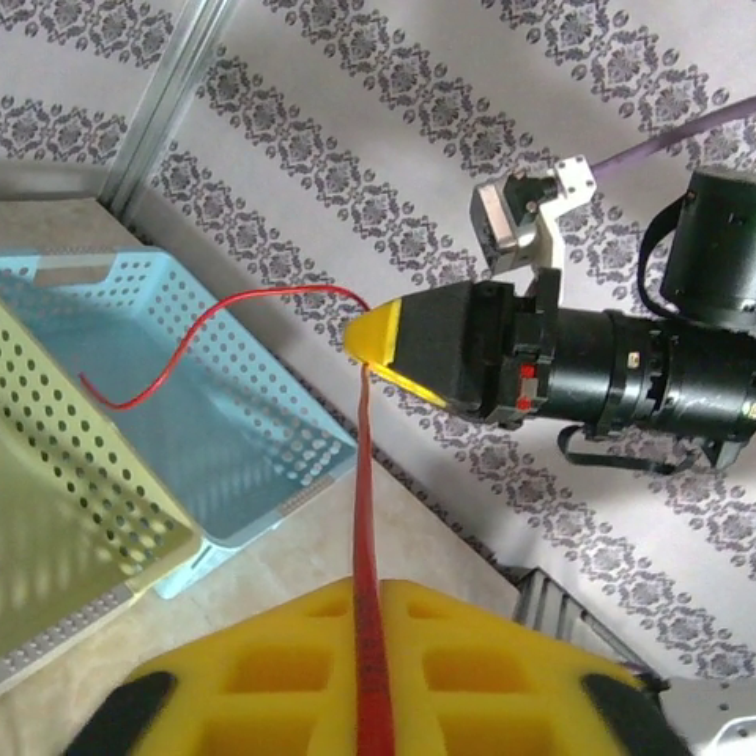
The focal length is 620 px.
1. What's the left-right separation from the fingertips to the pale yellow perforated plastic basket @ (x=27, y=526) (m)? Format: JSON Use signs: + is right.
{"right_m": -0.231}
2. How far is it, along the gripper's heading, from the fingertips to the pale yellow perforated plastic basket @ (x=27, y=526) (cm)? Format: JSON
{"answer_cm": 25.3}
